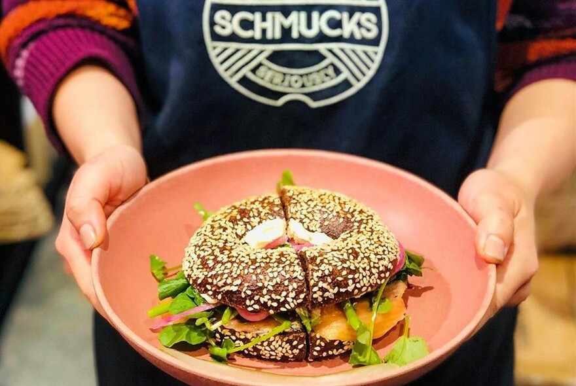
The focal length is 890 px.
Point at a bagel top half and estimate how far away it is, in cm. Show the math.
Position in the image: (285, 271)
Edge pixels: (182, 263), (396, 243)
Size in pixels = √((396 - 182)² + (263 - 243)²) = 215 px
True size ≈ 11.4 cm
Depth = focal length · true size / size in pixels = 890 · 11.4 / 215 = 47.2 cm
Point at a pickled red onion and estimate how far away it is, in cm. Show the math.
Position in the image: (182, 316)
Edge pixels: (150, 328), (218, 303)
Size in pixels = √((218 - 150)² + (328 - 303)²) = 72 px
True size ≈ 3.8 cm
Depth = focal length · true size / size in pixels = 890 · 3.8 / 72 = 47.0 cm
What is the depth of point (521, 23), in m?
0.582
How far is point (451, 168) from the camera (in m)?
0.597
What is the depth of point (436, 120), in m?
0.574
